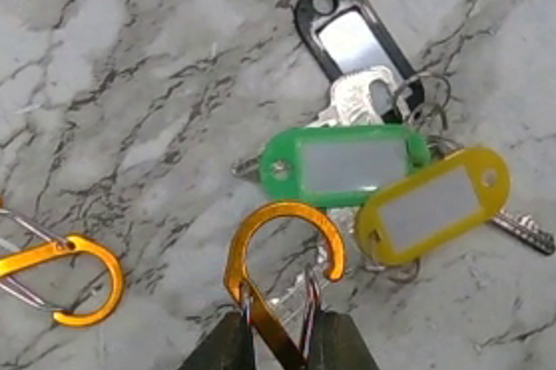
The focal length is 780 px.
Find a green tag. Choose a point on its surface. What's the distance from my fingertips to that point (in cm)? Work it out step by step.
Where the fingertips would meet: at (282, 330), depth ≈ 14.9 cm
Green tag: at (323, 168), depth ≈ 21.7 cm
Ahead = object depth - fingertip depth = 21.7 - 14.9 = 6.8 cm
Right of the fingertips ≈ 0.8 cm
Down from the fingertips ≈ -3.7 cm
Straight-line distance = √(ahead² + right² + down²) = √(6.8² + 0.8² + (-3.7)²) = 7.8 cm
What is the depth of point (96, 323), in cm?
20.1
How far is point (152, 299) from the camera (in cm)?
20.8
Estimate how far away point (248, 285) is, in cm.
14.4
